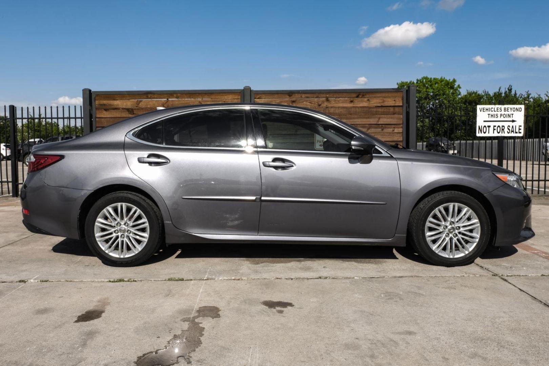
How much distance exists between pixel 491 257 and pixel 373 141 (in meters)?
1.90

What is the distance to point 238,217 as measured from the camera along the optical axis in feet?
15.0

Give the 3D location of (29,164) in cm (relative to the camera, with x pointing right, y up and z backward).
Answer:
(-243, 19, -477)

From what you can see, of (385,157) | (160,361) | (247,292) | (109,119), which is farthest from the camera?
(109,119)

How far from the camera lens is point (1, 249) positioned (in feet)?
18.1

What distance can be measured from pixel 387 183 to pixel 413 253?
3.86ft

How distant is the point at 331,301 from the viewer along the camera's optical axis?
145 inches

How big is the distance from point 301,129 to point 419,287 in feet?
6.21

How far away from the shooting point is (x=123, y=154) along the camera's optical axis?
182 inches

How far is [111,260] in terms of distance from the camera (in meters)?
4.66

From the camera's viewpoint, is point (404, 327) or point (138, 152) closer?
point (404, 327)

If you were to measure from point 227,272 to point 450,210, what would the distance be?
221cm

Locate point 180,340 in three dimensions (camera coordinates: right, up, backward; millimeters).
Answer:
(-584, -976, -2979)

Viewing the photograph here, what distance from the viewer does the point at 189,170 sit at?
4.56 metres

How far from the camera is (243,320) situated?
3311mm

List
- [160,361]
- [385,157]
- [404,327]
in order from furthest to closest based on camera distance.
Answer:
[385,157], [404,327], [160,361]

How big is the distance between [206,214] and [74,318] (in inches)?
62.3

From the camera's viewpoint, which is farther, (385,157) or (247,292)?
(385,157)

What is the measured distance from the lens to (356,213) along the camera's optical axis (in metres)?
4.55

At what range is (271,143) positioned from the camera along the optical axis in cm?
468

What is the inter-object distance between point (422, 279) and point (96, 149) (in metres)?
3.29

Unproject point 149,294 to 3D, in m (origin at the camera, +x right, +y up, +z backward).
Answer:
(-1.00, -0.90, -3.87)
